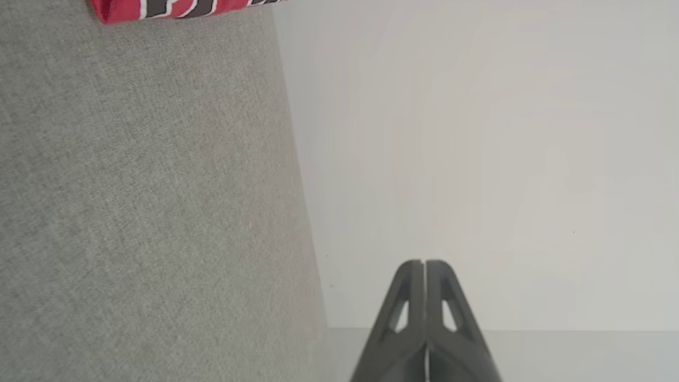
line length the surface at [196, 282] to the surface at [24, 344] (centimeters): 9.4
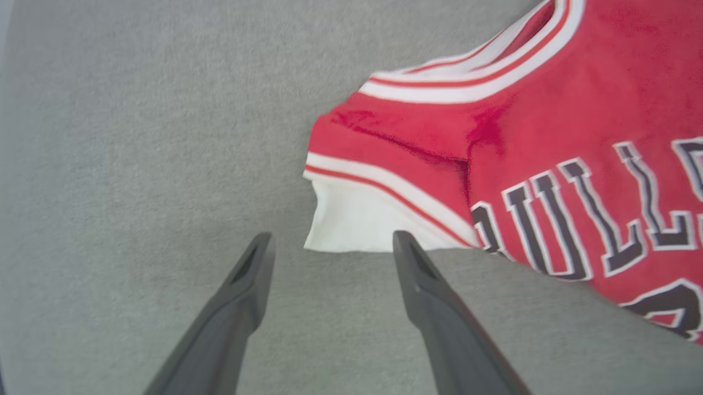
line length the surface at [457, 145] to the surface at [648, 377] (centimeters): 20.5
